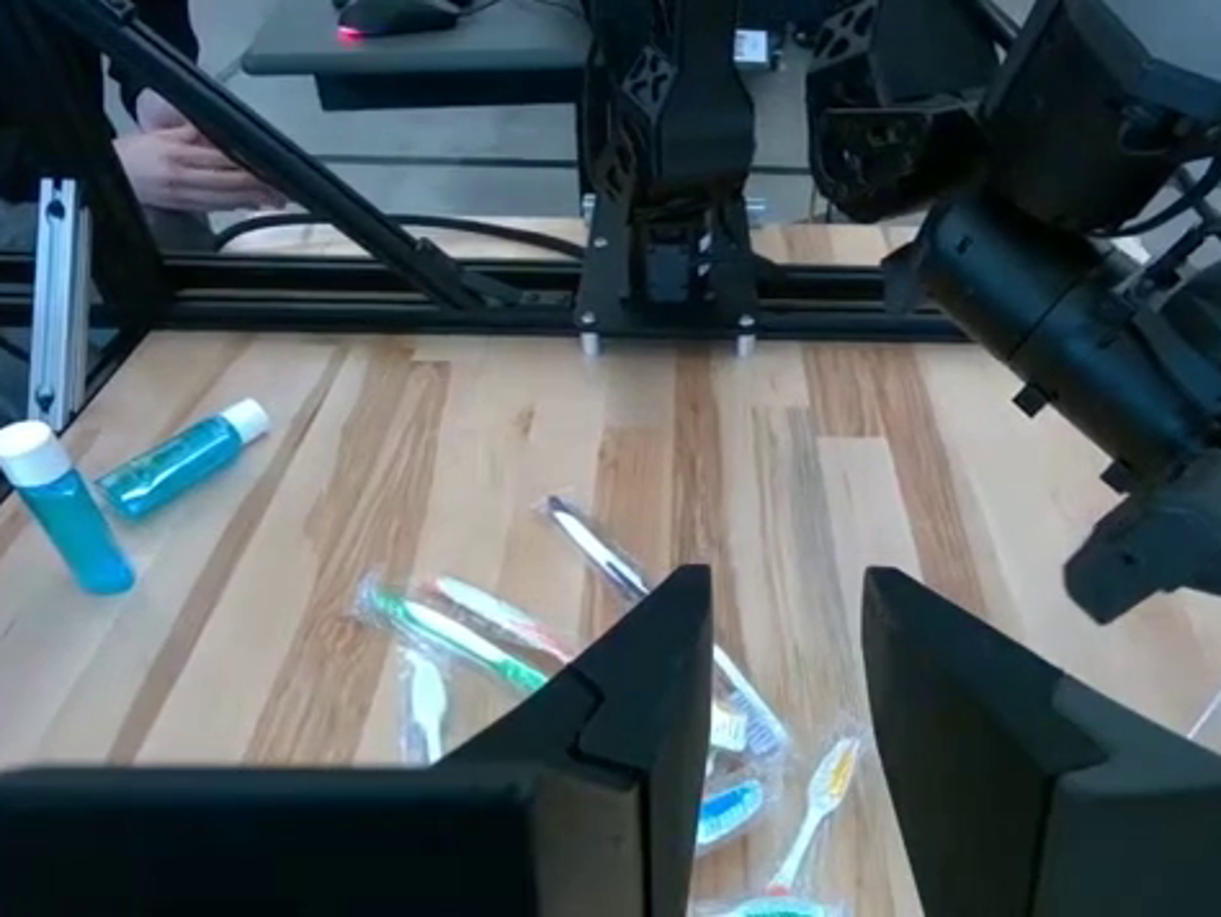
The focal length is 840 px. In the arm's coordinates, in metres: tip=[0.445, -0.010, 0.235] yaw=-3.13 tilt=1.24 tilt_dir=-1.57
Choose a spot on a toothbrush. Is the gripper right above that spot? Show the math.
Toothbrush: at (830, 779)
Spot straight below the gripper: below the picture
Error right in the picture ≈ 0.048 m
Error up in the picture ≈ 0.110 m
Picture right, in the arm's axes = (cos(yaw), sin(yaw)) = (cos(-3.13), sin(-3.13)) = (-1.000, -0.012)
Picture up, in the arm's axes = (-sin(yaw), cos(yaw)) = (0.012, -1.000)
Move = error right × picture right + error up × picture up = 0.048 × (-1.000, -0.012) + 0.110 × (0.012, -1.000) = (-0.047, -0.111) m
Goal = tip + move = (0.445, -0.010) + (-0.047, -0.111) = (0.398, -0.121) m
Length of the move = √((-0.047)² + (-0.111)²) = 0.121 m
Lined up (within 0.02 m)? 0.121 ≥ 0.02, so no
